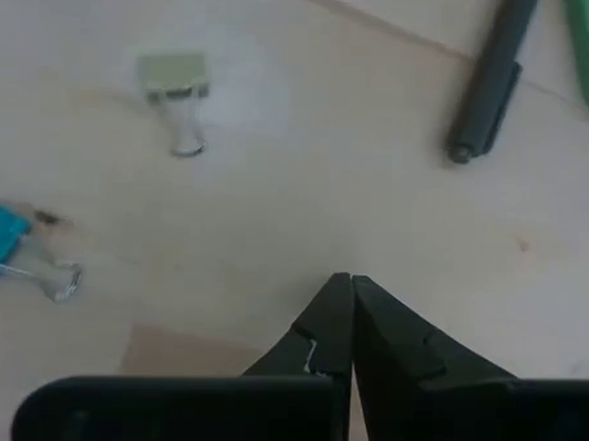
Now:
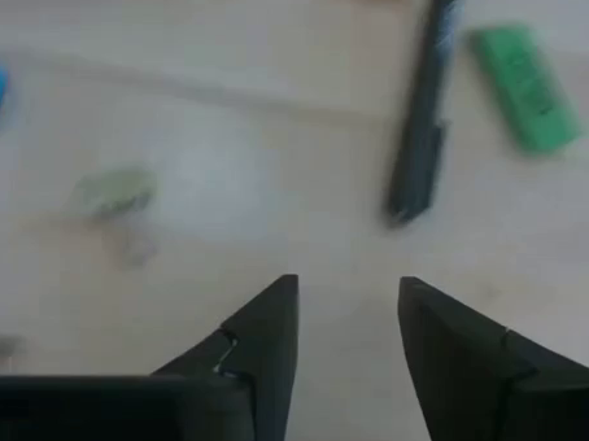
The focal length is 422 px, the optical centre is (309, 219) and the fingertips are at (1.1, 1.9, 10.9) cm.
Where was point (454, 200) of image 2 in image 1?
[512, 147]
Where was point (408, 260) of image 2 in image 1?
[454, 200]
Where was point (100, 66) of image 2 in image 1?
out of view
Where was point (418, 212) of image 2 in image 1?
[476, 155]
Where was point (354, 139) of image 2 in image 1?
[423, 66]
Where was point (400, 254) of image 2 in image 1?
[448, 193]
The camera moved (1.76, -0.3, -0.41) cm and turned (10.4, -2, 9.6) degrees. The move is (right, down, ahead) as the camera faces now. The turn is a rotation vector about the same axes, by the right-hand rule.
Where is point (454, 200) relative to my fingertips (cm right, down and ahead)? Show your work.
Match in image 1: (512, 147)
Lens distortion: small
Corrected for the turn = (512, 147) rotated by (-10.4, 2, -9.6) degrees = (517, 190)
Parallax in x = 517 − 454 = 63 px
Pixels from centre = 517 − 309 = 208 px
Depth = (focal length × move right − pixels from centre × move ahead) ÷ parallax = (422 × 1.76 − 208 × (-0.41)) ÷ 63 = (742.72 − (-85.28)) ÷ 63 = 828 ÷ 63 = 13.1 cm
Right of the camera = (x − centre x) × depth ÷ focal length = (454 − 309) × 13.1 ÷ 422 = 4.5 cm
Down from the camera = (y − centre y) × depth ÷ focal length = (200 − 219) × 13.1 ÷ 422 = -0.6 cm
From the fingertips = (right, down, depth) − fingertips = (4.5, -0.6, 13.1) − (1.1, 1.9, 10.9) = (3.4, -2.5, 2.2) cm
Between the fingers? no
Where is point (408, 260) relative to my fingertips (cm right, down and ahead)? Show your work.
Match in image 1: (454, 200)
Lens distortion: small
Corrected for the turn = (454, 200) rotated by (-10.4, 2, -9.6) degrees = (472, 251)
Parallax in x = 472 − 408 = 64 px
Pixels from centre = 472 − 309 = 163 px
Depth = (focal length × move right − pixels from centre × move ahead) ÷ parallax = (422 × 1.76 − 163 × (-0.41)) ÷ 64 = (742.72 − (-66.83)) ÷ 64 = 809.55 ÷ 64 = 12.6 cm
Right of the camera = (x − centre x) × depth ÷ focal length = (408 − 309) × 12.6 ÷ 422 = 3.0 cm
Down from the camera = (y − centre y) × depth ÷ focal length = (260 − 219) × 12.6 ÷ 422 = 1.2 cm
From the fingertips = (right, down, depth) − fingertips = (3.0, 1.2, 12.6) − (1.1, 1.9, 10.9) = (1.9, -0.7, 1.7) cm
Between the fingers? no
